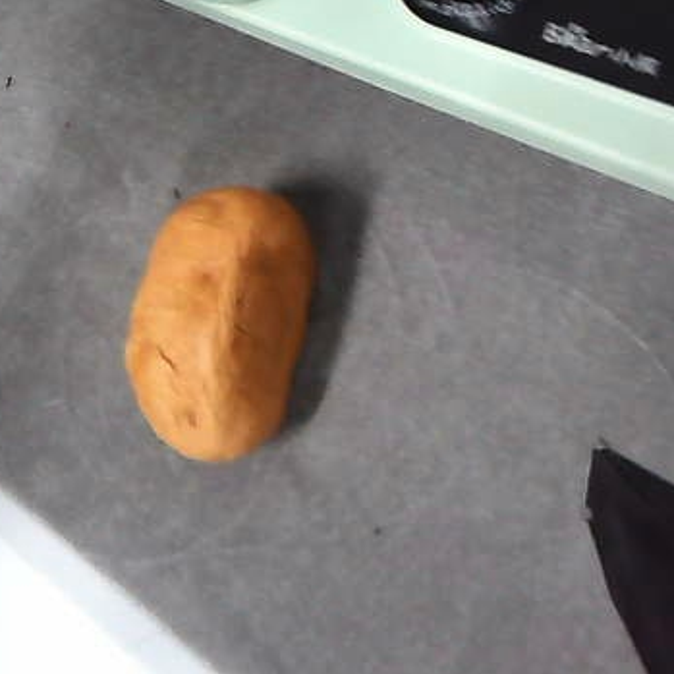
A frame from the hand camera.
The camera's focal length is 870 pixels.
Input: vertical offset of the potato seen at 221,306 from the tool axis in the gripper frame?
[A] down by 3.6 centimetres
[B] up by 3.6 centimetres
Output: [A]
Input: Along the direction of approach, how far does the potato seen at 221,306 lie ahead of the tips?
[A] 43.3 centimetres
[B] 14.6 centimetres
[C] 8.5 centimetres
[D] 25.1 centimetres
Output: [B]
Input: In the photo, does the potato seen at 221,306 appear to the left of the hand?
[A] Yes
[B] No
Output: [A]
